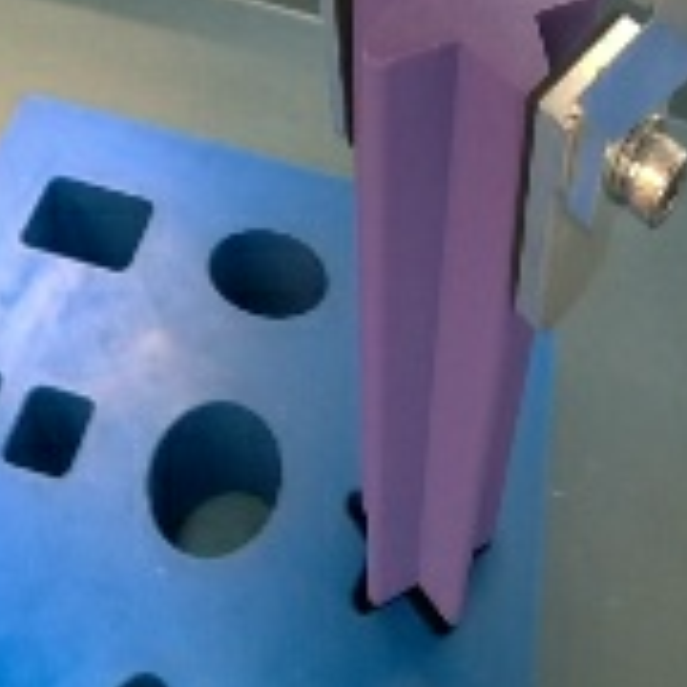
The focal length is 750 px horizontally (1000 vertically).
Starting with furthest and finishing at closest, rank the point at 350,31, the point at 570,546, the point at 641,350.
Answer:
1. the point at 641,350
2. the point at 570,546
3. the point at 350,31

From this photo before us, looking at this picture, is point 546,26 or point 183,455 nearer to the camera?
point 546,26

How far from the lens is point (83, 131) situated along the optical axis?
0.32 meters

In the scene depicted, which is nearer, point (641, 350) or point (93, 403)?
point (93, 403)

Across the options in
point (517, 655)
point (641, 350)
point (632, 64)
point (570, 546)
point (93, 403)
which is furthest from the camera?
point (641, 350)

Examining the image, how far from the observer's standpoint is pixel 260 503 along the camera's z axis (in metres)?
0.30

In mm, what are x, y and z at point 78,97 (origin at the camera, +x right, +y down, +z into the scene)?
(-135, -95, 397)

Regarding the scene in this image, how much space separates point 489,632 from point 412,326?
106 millimetres

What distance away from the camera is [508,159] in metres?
0.12

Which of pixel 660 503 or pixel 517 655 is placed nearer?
pixel 517 655

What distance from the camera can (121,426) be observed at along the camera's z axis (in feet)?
0.84

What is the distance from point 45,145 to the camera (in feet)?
1.02

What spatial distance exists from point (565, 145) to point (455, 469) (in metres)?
0.08

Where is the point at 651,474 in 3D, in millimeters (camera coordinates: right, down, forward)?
(132, 42, 307)

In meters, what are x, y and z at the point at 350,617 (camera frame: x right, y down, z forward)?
(0.003, 0.062, 0.227)

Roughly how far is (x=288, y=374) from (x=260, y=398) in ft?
0.04

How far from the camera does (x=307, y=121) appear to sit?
0.40m

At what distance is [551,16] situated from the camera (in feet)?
0.40

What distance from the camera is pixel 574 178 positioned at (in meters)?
0.11

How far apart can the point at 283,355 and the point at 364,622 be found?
79 mm

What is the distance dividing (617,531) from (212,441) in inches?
6.41

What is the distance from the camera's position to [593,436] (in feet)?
1.03

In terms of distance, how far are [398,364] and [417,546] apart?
0.200 ft
